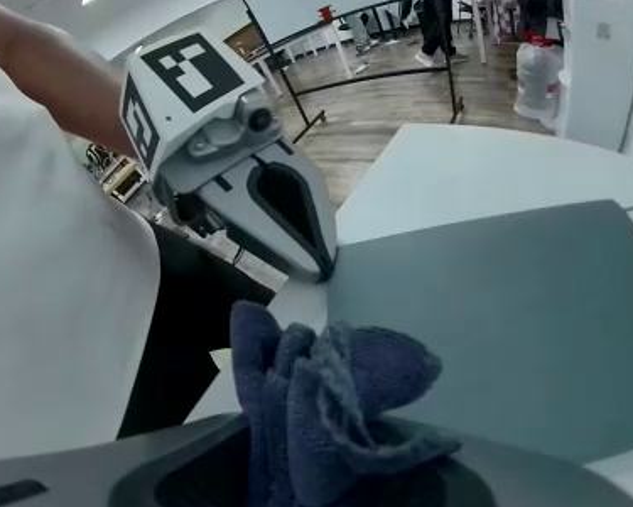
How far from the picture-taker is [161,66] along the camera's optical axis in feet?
0.400

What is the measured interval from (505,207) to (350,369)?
178mm

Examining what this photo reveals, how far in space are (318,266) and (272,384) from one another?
102 mm

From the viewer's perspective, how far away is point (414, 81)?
6.905ft

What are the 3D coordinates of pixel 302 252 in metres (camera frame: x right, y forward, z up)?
(-0.009, 0.174, 0.001)

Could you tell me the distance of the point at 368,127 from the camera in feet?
6.066

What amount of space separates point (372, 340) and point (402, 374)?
1.5 cm

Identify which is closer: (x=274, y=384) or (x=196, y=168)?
(x=274, y=384)

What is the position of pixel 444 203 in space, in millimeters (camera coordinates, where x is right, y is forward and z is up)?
(102, 194, 41)

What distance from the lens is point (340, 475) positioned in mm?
60

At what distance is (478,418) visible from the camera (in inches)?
3.65

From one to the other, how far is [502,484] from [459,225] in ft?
0.515

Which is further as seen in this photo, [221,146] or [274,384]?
[221,146]

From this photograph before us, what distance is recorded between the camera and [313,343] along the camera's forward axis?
0.304 ft

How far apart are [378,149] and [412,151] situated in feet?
4.962

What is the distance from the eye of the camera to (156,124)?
12.1 cm

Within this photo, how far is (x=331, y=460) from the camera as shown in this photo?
0.061m

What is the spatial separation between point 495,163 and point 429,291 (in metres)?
0.152

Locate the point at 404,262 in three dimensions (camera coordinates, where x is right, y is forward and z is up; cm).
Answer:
(5.8, 16.5, -0.5)

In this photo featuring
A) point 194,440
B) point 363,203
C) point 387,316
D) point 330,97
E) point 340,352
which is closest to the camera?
point 194,440

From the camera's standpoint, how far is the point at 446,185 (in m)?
0.207

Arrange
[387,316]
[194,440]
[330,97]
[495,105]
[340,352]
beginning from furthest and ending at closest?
[330,97] > [495,105] > [387,316] > [340,352] > [194,440]

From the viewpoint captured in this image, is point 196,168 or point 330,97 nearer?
point 196,168
